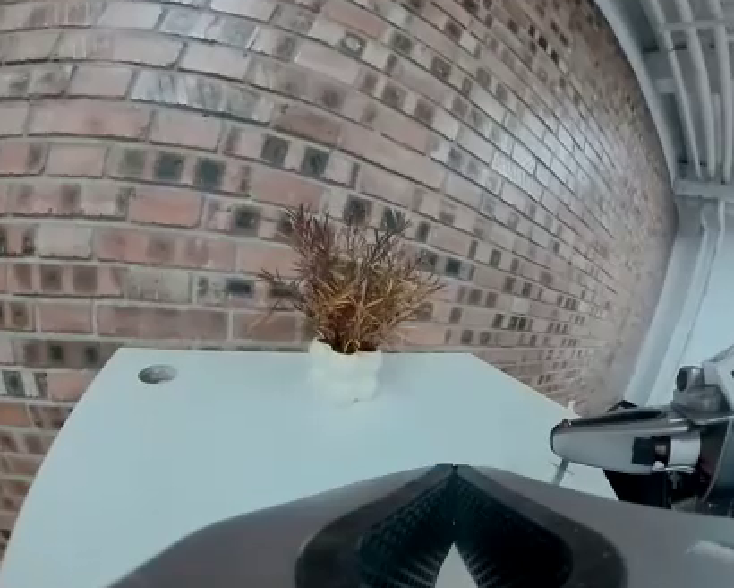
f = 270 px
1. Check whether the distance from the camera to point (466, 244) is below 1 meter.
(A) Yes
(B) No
A
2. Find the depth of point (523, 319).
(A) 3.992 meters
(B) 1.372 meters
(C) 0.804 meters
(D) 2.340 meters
C
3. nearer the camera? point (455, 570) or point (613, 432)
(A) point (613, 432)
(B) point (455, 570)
A
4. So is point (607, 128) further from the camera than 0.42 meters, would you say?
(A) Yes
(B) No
A
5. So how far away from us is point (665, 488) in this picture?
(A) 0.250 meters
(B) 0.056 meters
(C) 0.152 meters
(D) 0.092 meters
D
